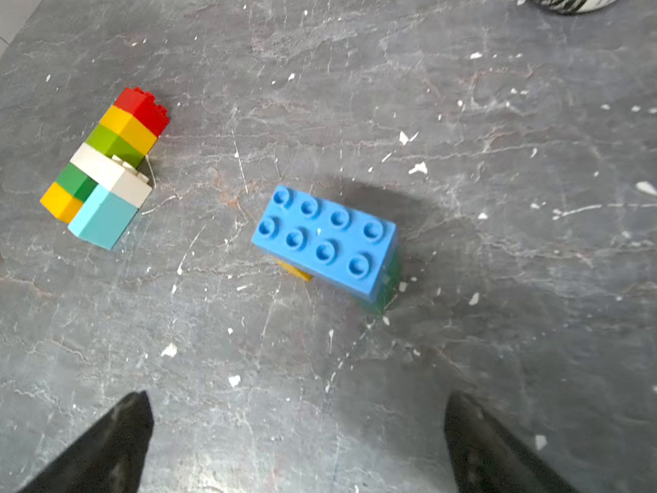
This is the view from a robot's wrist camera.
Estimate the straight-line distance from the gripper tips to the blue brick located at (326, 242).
6.8 centimetres.

